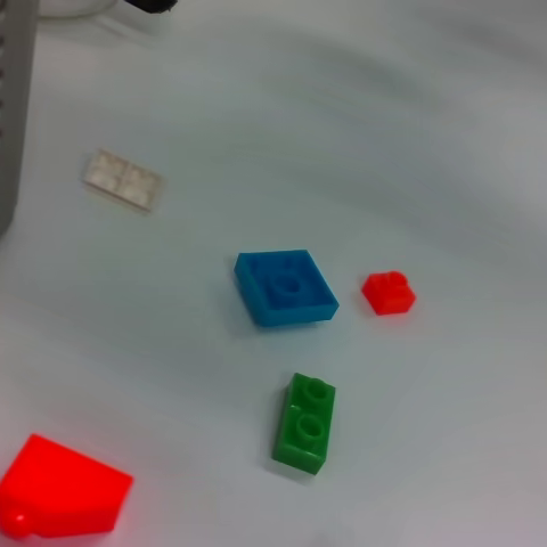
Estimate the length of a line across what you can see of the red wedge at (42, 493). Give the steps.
Real size ≈ 3.3 cm
Edges: (2, 477), (115, 523)
Size in the image = √((115 - 2)² + (523 - 477)²) = 122 px
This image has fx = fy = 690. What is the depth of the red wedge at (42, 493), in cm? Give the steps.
Depth = focal length · real size / size in the image = 690 · 3.3 / 122 = 18.7 cm
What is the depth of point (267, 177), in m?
0.340
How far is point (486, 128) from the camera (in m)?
0.435
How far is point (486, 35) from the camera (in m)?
0.547
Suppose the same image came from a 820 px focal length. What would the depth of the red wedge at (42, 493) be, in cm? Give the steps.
Depth = focal length · real size / size in the image = 820 · 3.3 / 122 = 22.2 cm
